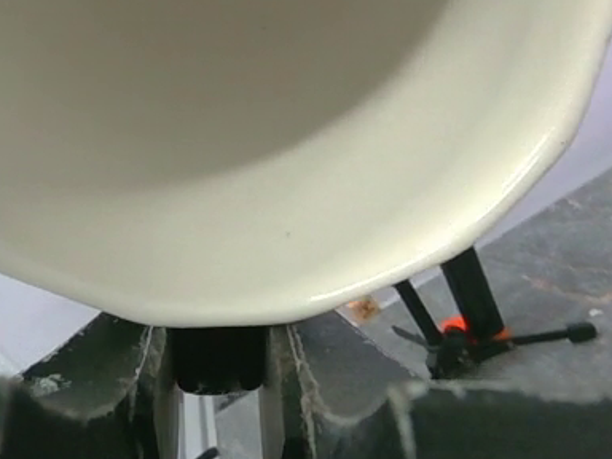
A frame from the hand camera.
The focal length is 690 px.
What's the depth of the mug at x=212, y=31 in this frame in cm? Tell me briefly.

Roughly 11.1 cm from the viewpoint.

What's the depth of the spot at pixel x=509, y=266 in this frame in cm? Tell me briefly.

Roughly 75.2 cm from the viewpoint.

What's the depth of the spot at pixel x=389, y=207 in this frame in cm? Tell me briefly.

Roughly 9.6 cm from the viewpoint.

